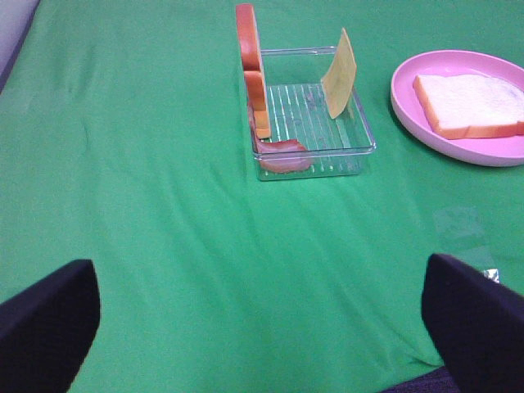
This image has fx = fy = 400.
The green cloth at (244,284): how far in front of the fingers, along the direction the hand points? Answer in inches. ~8.6 inches
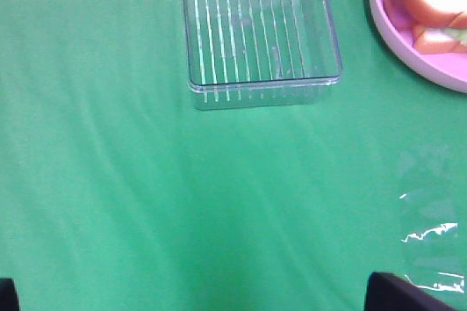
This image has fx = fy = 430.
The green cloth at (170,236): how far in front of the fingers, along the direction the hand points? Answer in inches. ~9.2 inches
